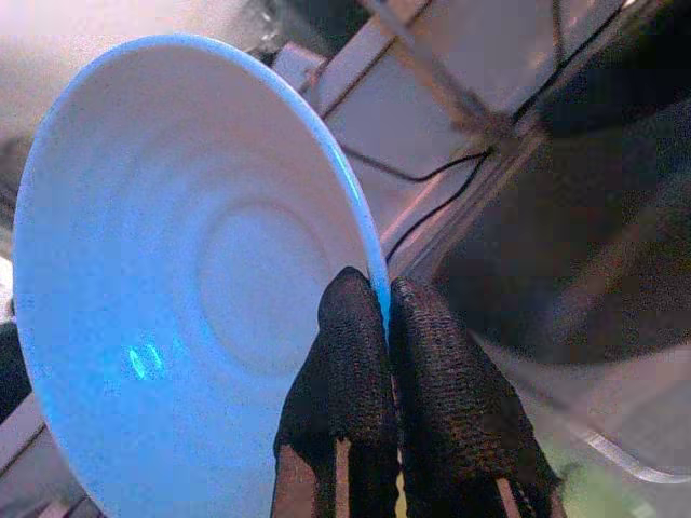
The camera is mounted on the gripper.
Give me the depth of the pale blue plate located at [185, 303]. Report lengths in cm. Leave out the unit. 17.9
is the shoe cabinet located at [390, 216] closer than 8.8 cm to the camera shoe cabinet not found
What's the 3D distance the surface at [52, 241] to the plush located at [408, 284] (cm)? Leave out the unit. no plush in view
